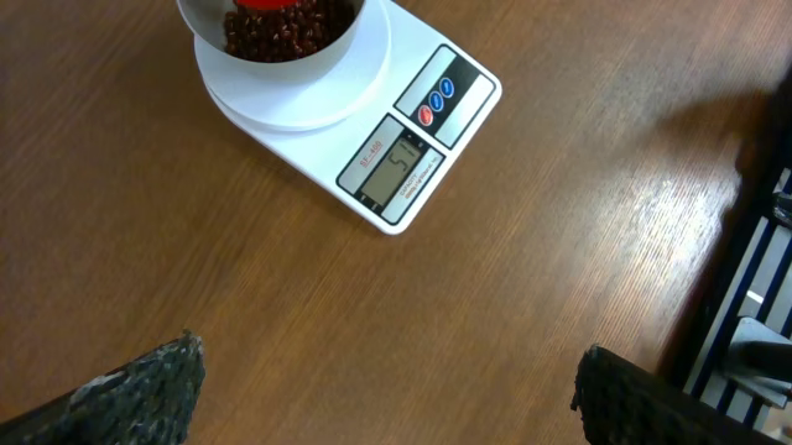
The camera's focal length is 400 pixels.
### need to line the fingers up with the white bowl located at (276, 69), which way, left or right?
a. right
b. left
b.

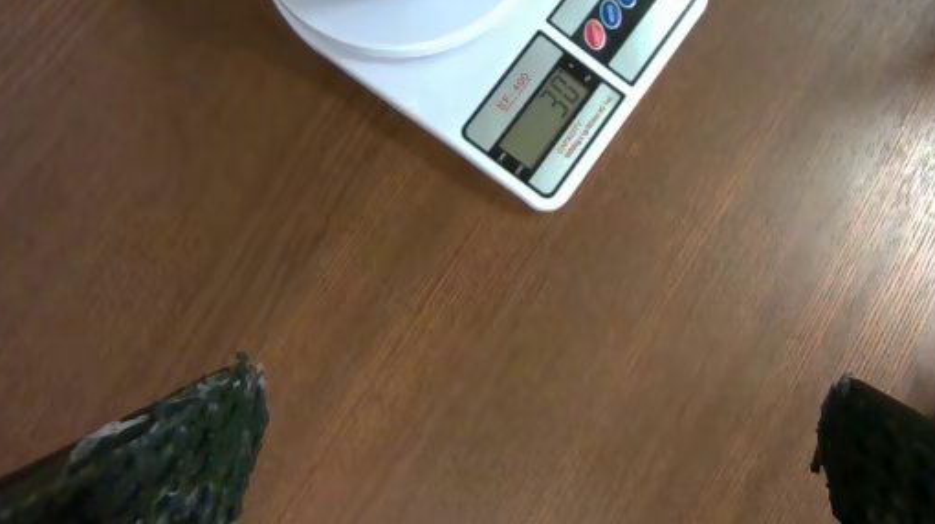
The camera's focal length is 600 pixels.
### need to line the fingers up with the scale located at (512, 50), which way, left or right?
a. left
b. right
a.

